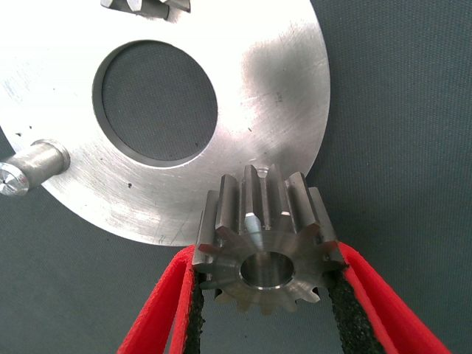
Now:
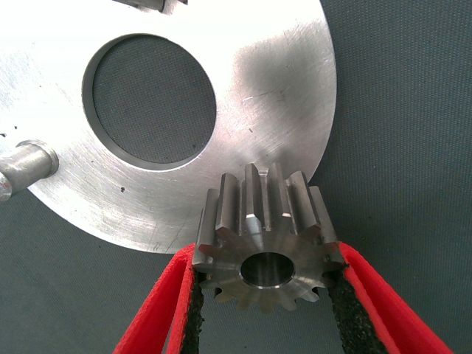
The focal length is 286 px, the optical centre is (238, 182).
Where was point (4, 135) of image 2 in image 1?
[19, 134]
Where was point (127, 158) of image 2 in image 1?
[134, 156]
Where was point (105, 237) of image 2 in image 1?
[113, 230]
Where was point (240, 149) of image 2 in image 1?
[240, 147]
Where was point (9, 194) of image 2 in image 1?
[26, 189]
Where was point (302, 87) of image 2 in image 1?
[297, 89]
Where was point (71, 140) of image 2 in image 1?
[81, 139]
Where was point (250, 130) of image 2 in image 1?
[249, 129]
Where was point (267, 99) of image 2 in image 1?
[265, 101]
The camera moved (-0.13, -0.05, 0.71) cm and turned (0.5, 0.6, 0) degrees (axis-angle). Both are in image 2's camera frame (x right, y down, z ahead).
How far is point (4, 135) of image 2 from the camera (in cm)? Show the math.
Match in image 1: (19, 134)
Lens distortion: small
With the camera's turn undone = (19, 134) rotated by (-0.5, -0.6, 0) degrees = (15, 136)
Shift in x = 15 − 4 = 11 px
Pixels from centre = 15 − 238 = -223 px
Depth = (focal length × move right − pixels from centre × move ahead) ÷ shift = (286 × (-0.13) − (-223) × 0.71) ÷ 11 = (-37.18 − (-158.33)) ÷ 11 = 121.15 ÷ 11 = 11.0 cm
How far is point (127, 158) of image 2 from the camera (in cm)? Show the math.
Match in image 1: (134, 156)
Lens distortion: small
With the camera's turn undone = (134, 156) rotated by (-0.5, -0.6, 0) degrees = (131, 158)
Shift in x = 131 − 127 = 4 px, too small to triangulate
Estimated depth ≈ 11.6 cm
